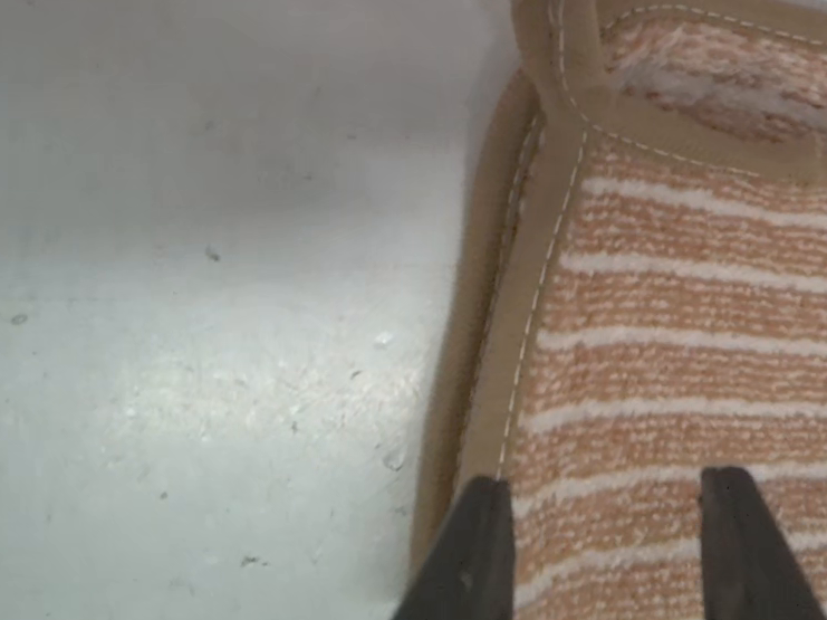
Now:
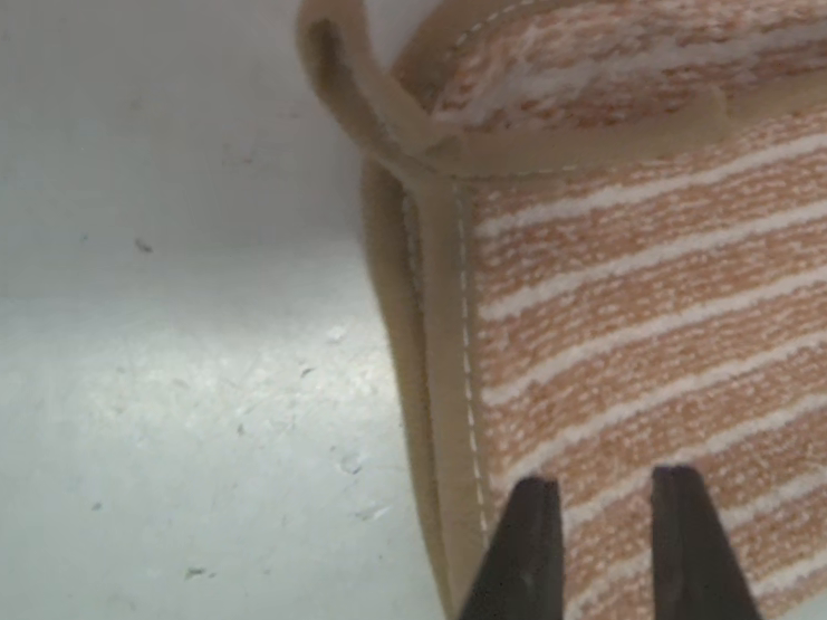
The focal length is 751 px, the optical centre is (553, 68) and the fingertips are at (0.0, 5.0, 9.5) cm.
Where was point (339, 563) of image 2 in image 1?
[380, 554]
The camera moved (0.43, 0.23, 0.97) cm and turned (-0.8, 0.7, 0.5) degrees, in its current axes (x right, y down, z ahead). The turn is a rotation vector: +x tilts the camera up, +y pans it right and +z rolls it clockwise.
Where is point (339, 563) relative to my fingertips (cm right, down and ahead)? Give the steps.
Same point in image 1: (380, 554)
Lens distortion: small
Without the rotation = (380, 554) rotated by (0.8, -0.7, -0.5) degrees = (376, 542)
Shift in x = 376 - 339 = 37 px
Pixels from centre = 376 - 553 = -177 px
Depth = (focal length × move right - pixels from centre × move ahead) / shift = (751 × 0.43 - (-177) × 0.97) / 37 = (322.93 - (-171.69)) / 37 = 494.62 / 37 = 13.4 cm
Right of the camera ≈ -3.8 cm
Down from the camera ≈ 8.3 cm
From the fingertips = (right, down, depth) - fingertips = (-3.8, 8.3, 13.4) - (0.0, 5.0, 9.5) = (-3.8, 3.3, 3.9) cm
Between the fingers? no
